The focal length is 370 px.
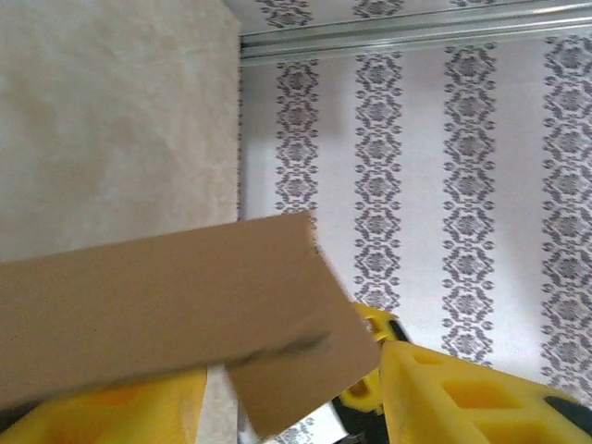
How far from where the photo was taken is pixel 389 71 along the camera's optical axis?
57.3 cm

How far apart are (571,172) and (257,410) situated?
1.949 feet

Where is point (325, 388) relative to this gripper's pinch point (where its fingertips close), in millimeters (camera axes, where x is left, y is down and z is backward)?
(-10, 13, -12)

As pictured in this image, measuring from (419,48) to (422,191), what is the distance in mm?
223

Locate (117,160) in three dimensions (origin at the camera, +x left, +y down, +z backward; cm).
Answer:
(14.0, -5.2, -29.2)

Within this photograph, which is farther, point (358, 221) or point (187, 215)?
point (358, 221)

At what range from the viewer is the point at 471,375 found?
71 millimetres

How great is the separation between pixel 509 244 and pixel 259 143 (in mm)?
420

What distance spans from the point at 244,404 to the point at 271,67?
60.8 cm

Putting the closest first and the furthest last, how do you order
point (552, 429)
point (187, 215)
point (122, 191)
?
point (552, 429)
point (122, 191)
point (187, 215)

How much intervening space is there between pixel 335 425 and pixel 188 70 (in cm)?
55.8

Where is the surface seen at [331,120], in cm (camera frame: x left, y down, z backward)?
(-6.8, -17.0, -59.5)

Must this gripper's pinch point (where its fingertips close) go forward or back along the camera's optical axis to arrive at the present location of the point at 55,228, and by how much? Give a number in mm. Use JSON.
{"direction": "forward", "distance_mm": 143}

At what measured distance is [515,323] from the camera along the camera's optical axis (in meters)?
0.526

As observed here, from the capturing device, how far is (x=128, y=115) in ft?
0.997

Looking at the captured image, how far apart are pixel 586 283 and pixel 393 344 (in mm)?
578

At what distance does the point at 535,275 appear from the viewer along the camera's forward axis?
52.1 centimetres

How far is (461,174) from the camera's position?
21.55 inches

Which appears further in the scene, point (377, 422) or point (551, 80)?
point (551, 80)

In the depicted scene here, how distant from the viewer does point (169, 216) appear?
1.208 ft

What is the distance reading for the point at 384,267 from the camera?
572mm

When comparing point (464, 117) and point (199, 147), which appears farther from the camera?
point (464, 117)

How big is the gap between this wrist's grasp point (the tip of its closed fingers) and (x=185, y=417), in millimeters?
29

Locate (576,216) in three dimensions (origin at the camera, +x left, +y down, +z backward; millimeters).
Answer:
(-407, -12, -510)

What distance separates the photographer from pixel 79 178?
0.256m

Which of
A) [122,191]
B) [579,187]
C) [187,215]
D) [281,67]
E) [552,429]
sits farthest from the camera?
[281,67]

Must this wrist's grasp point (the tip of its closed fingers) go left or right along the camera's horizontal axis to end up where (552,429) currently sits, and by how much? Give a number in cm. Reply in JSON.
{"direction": "right", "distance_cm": 3.9}
